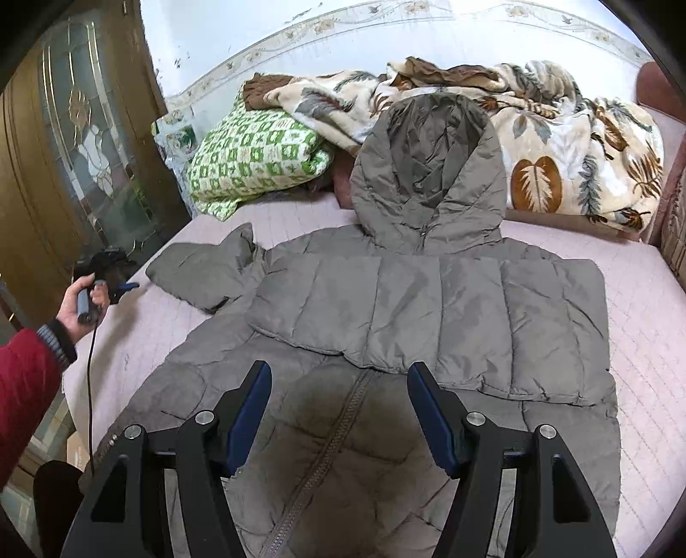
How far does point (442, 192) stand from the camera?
406 mm

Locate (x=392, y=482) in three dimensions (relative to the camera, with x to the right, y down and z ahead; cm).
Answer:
(3.9, 13.3, 15.1)

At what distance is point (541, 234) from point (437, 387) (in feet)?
1.524

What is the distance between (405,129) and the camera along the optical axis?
367 mm

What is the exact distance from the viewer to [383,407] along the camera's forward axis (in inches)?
8.02

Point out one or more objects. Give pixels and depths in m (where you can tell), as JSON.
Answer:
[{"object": "cable", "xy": [88, 377]}, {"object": "grey hooded puffer jacket", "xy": [386, 344], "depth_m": 0.238}, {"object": "pink bed sheet", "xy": [652, 344]}, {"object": "zipper", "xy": [330, 451], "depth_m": 0.182}, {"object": "leaf-patterned blanket", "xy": [558, 142]}, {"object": "green checked pillow", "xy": [253, 159], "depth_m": 0.532}]

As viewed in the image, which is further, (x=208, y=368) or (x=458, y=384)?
(x=208, y=368)

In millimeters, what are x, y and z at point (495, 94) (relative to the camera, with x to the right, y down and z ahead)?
(336, -430, 362)

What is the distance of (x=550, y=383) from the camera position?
15.8 centimetres

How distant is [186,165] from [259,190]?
1.826ft

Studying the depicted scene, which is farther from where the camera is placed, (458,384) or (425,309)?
(425,309)

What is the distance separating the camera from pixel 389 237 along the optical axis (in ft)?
1.221

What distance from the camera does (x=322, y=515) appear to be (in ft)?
0.454

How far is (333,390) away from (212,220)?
680 mm

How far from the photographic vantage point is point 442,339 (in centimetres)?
22.5

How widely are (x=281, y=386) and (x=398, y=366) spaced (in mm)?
110

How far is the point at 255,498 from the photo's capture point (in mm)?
151
